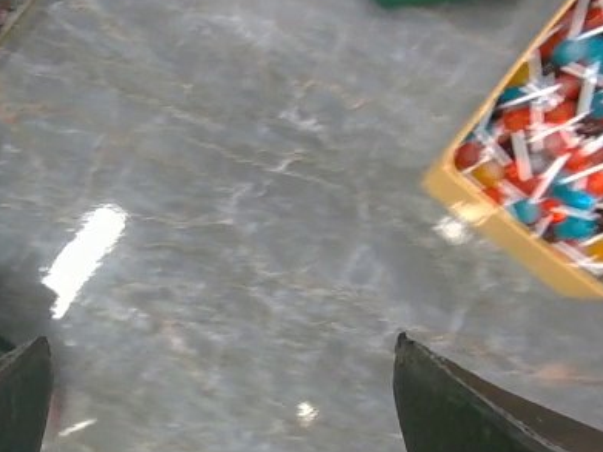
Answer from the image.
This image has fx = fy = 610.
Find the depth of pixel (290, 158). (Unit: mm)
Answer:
Estimated at 366 mm.
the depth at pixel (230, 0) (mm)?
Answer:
Somewhere near 377 mm.
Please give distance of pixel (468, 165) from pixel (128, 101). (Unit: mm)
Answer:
204 mm or so.
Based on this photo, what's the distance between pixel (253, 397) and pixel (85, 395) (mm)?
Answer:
Around 101 mm, point to point.
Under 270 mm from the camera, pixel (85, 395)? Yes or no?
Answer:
no
